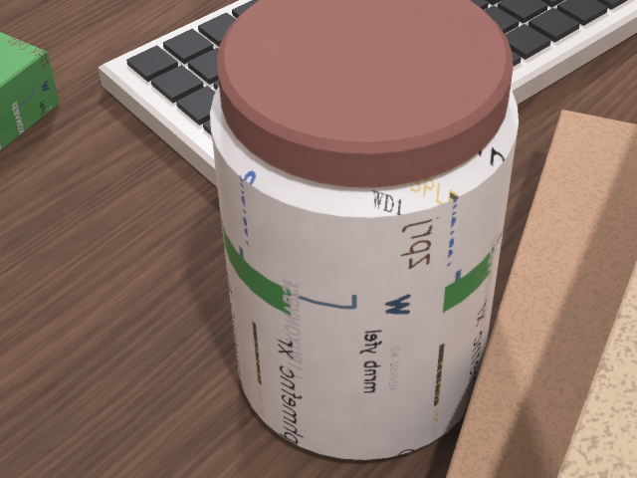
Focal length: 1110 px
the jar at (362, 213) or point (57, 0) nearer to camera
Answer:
The jar at (362, 213)
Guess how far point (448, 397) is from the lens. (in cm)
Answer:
Approximately 34.6cm
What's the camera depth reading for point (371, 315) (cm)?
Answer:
Approximately 30.3cm
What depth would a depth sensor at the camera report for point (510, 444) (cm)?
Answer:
Approximately 32.1cm
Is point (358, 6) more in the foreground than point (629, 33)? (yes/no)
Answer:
Yes
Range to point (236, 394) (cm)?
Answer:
Approximately 38.0cm
